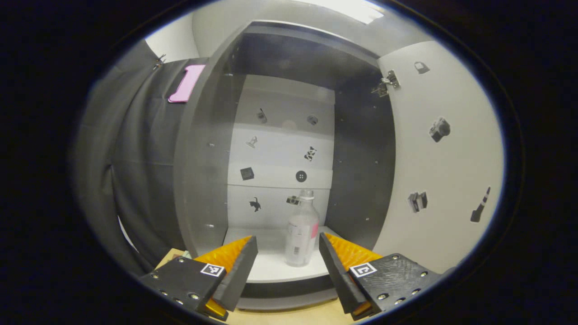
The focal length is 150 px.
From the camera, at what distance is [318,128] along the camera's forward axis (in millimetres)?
513

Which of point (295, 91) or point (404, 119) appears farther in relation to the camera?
point (295, 91)

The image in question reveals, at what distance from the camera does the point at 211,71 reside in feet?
0.444

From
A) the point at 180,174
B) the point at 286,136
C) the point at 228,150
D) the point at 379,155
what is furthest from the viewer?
the point at 286,136

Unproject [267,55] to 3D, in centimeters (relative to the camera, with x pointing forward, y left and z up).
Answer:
(29.1, 5.9, 34.5)

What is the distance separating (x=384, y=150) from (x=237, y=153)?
1.370ft

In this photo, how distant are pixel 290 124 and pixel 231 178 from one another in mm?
288

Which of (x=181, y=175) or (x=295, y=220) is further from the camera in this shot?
(x=295, y=220)

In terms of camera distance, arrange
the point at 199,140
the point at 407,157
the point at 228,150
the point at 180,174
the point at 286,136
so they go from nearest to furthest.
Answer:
the point at 180,174
the point at 199,140
the point at 407,157
the point at 228,150
the point at 286,136

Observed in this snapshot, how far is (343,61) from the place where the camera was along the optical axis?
0.272 m

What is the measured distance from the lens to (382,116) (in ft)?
0.936

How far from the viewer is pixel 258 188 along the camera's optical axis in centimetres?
45.6

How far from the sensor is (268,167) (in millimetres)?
464

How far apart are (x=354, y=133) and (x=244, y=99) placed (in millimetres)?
394

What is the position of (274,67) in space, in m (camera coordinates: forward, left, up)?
(0.369, 0.047, 0.360)

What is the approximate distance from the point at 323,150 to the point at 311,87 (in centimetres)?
30.2

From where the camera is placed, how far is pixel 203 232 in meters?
0.179

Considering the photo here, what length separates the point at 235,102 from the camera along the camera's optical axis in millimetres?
392

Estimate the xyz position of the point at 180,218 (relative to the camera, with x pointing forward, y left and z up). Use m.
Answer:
(0.124, 0.129, -0.074)

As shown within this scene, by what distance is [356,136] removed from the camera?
1.298ft

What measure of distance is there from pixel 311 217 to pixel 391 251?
0.214 metres

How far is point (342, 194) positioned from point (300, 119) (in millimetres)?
330
